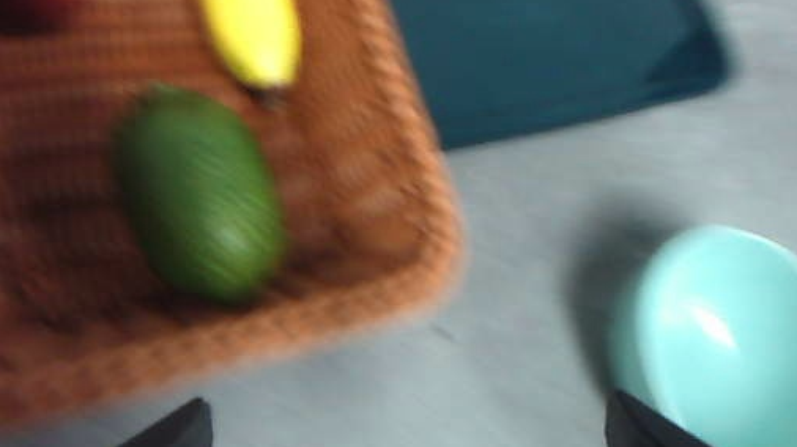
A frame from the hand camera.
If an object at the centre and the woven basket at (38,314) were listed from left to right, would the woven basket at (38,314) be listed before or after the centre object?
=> before
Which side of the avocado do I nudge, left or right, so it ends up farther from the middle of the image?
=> right
